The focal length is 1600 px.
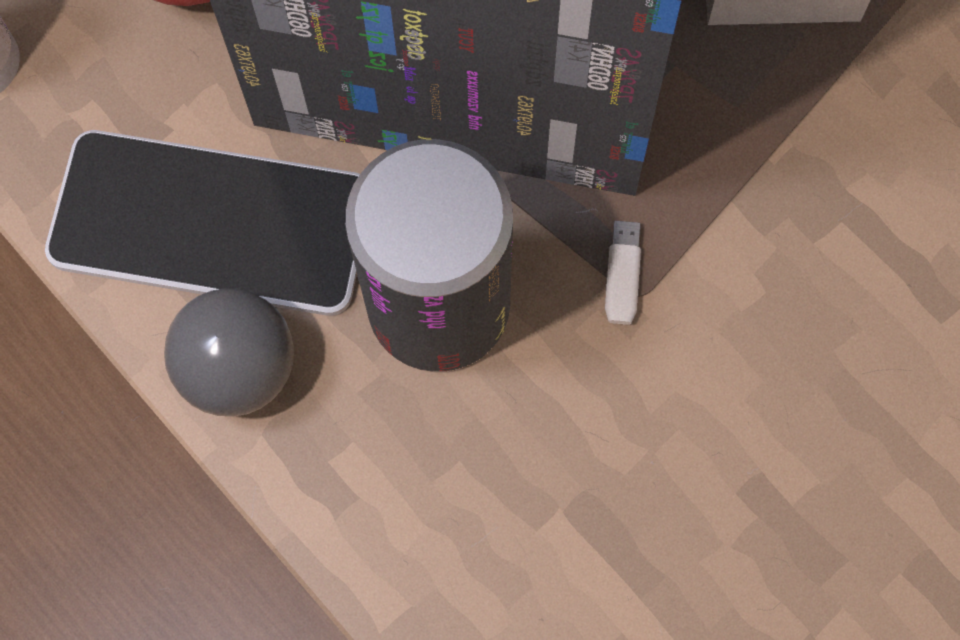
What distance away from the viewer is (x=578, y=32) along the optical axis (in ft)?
2.004

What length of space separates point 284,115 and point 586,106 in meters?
0.155

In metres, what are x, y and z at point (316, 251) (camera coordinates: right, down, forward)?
(-0.076, -0.032, 0.744)

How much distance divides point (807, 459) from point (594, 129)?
0.178m

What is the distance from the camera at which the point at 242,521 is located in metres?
1.625

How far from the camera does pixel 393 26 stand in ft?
2.091

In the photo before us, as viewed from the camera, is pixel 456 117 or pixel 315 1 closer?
pixel 315 1

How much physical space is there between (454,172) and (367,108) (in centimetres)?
10.4

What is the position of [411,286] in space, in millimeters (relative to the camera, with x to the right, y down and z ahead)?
(-26, -13, 621)

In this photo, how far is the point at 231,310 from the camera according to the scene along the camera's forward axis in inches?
27.09

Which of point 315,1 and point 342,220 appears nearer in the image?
point 315,1

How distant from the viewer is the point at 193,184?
75.4 cm

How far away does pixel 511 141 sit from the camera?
72.3 cm

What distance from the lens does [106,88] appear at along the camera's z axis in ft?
2.552

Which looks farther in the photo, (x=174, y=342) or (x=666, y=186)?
(x=666, y=186)

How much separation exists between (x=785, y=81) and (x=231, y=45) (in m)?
0.268

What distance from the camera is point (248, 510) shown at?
2.354ft
